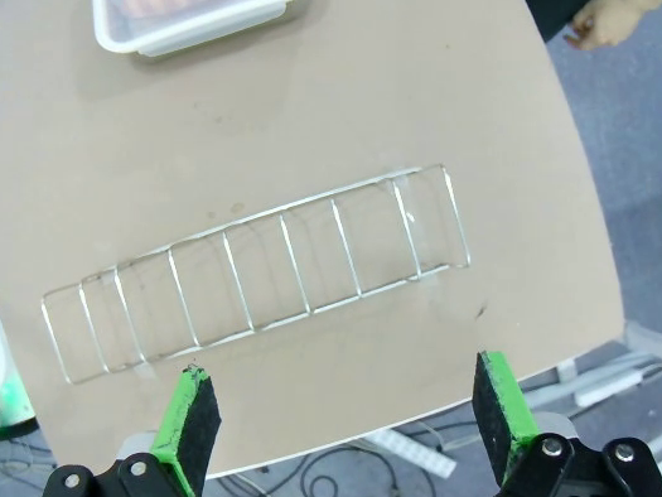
depth reading for the table at column 520, row 124	37.6 cm
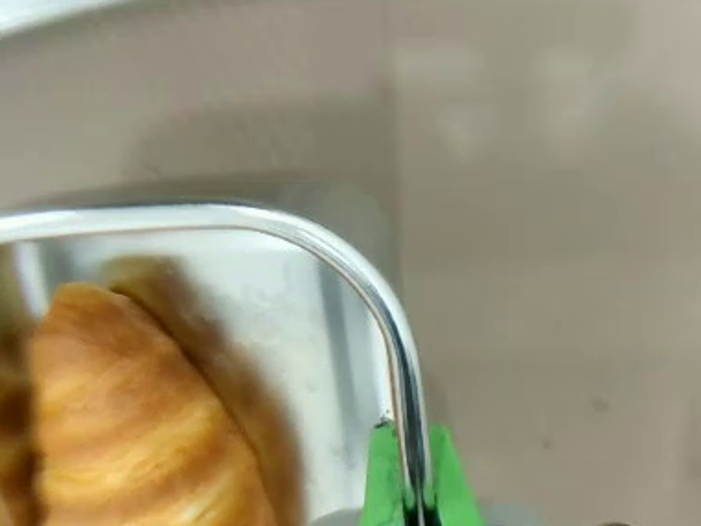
depth reading for the spot at pixel column 149, row 170	25.4 cm
